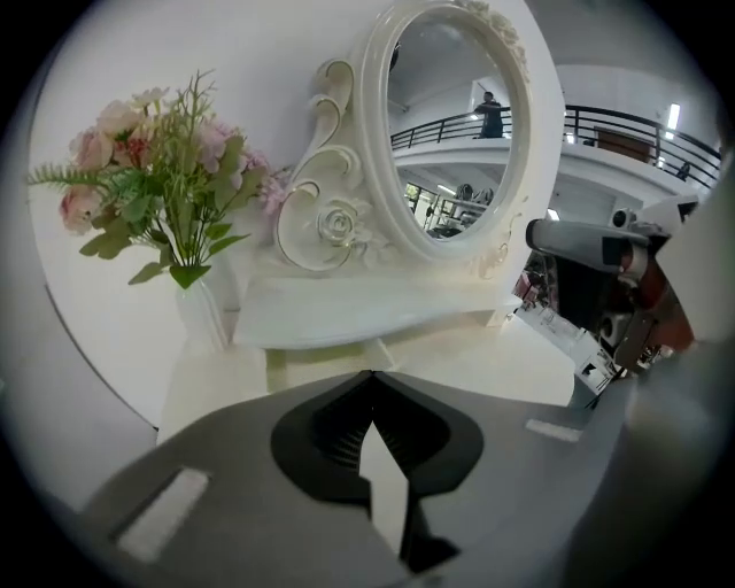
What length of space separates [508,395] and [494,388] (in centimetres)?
3.4

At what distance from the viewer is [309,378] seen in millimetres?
212

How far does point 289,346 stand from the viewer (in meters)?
0.159

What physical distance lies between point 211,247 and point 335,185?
0.181m

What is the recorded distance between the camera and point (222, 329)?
198mm

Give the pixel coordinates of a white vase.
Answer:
(204, 312)

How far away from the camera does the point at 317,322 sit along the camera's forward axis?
19.4cm

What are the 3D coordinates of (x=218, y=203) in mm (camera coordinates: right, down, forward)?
(-163, -95, 140)

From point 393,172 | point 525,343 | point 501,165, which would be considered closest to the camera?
point 393,172

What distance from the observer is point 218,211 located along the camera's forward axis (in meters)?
0.147

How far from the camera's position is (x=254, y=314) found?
17.6cm

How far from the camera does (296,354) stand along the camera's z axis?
235mm

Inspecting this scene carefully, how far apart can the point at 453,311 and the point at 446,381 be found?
4.89 inches

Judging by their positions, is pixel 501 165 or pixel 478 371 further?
pixel 501 165

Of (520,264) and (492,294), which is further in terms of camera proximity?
(520,264)

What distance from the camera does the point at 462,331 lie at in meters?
0.410

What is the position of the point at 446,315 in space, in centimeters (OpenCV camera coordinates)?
(13.2, 4.1, 28.5)

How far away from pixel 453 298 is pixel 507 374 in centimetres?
21.3
